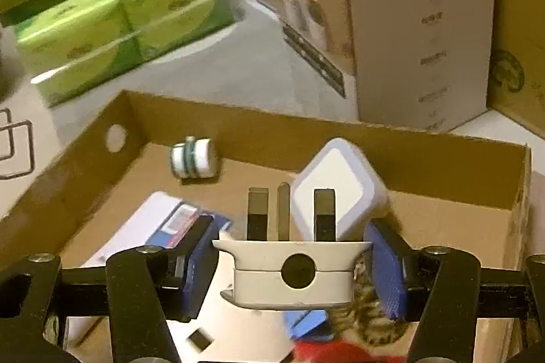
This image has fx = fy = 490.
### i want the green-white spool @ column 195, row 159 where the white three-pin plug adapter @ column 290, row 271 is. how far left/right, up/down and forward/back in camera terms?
Right 3.0 inches, then down 0.1 inches, then back 10.3 inches.

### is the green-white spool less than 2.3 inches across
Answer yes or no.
Yes.

